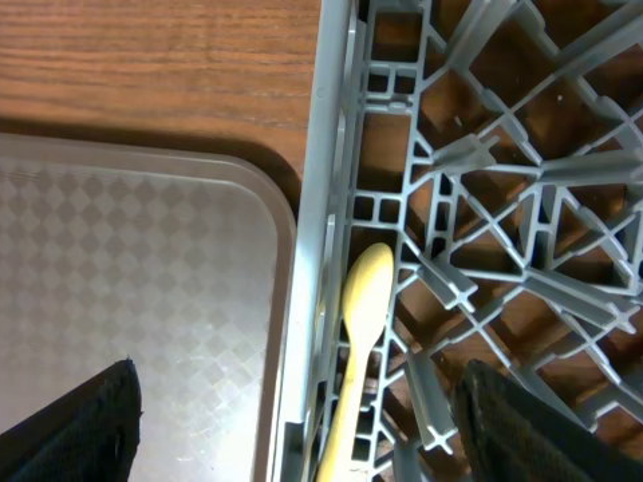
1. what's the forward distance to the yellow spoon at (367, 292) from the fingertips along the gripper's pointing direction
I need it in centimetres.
About 11.3 cm.
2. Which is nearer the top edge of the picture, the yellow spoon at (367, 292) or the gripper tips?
The yellow spoon at (367, 292).
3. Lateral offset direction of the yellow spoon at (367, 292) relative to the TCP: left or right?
Right.
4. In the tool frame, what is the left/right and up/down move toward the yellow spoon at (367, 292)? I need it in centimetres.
Right: 3.6 cm, then down: 4.2 cm.
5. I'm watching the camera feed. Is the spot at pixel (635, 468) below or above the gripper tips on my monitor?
Below.
